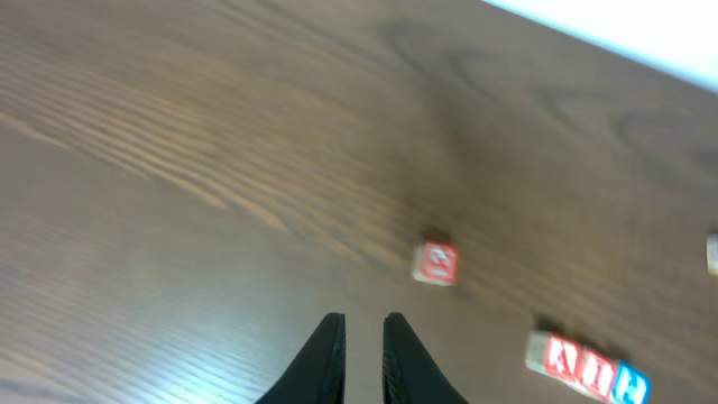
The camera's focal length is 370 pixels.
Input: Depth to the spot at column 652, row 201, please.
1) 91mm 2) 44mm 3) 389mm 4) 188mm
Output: 3) 389mm
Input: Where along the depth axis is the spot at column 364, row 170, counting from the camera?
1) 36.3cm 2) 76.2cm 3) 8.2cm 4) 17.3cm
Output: 1) 36.3cm
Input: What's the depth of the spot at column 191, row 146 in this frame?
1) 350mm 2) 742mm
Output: 1) 350mm
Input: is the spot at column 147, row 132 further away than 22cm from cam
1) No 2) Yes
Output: 2) Yes
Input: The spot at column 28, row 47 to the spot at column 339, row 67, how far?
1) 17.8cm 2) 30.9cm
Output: 2) 30.9cm
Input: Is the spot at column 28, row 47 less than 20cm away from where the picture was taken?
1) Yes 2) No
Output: 2) No
